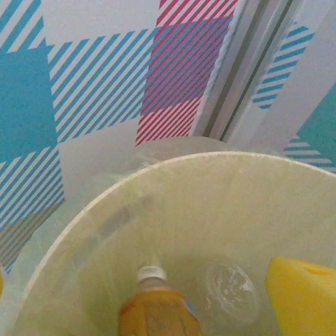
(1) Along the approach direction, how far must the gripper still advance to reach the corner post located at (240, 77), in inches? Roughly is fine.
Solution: 9 in
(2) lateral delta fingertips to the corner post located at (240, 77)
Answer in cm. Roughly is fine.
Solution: 11 cm to the right
